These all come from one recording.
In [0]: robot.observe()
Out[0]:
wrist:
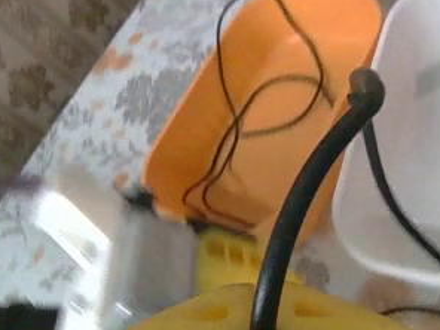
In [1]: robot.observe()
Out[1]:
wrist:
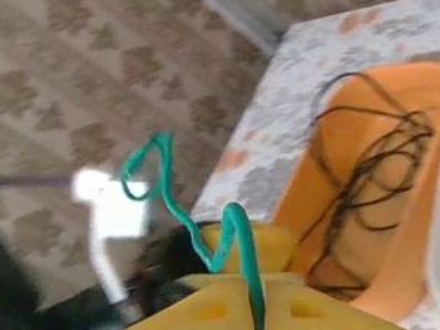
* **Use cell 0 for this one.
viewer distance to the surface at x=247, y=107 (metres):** 0.572
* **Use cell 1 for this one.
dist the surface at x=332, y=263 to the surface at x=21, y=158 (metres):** 0.456
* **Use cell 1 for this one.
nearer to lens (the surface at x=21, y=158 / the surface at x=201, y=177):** surface at x=21, y=158
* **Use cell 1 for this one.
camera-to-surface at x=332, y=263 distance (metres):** 0.576
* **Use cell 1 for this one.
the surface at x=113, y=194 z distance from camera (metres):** 0.339
